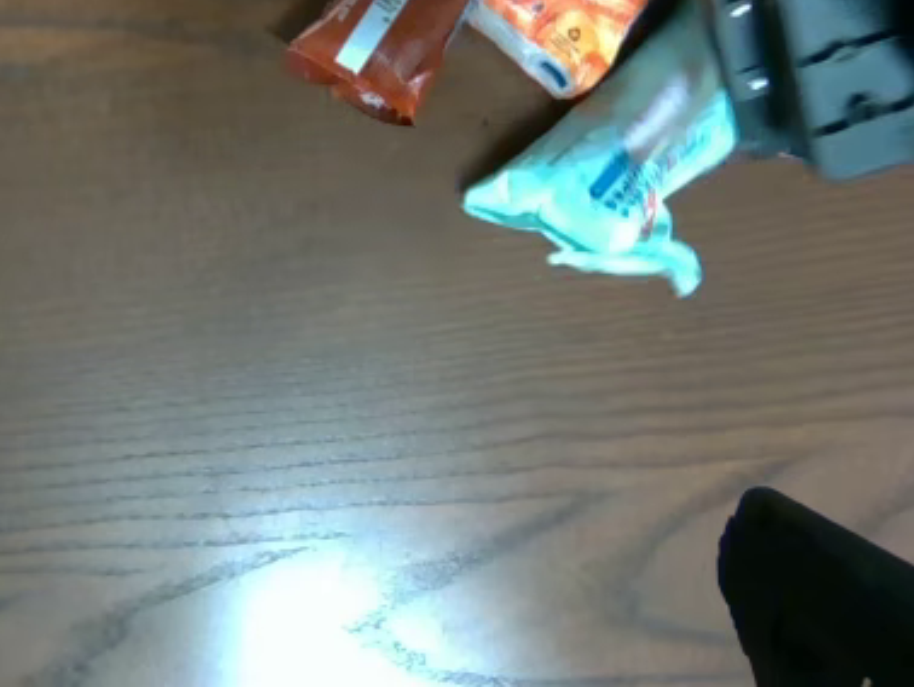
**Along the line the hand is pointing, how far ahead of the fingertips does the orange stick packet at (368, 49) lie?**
~7.7 inches

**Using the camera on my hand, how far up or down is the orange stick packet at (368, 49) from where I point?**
Up by 0.7 inches

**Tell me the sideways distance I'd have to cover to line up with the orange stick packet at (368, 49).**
Right by 0.3 inches

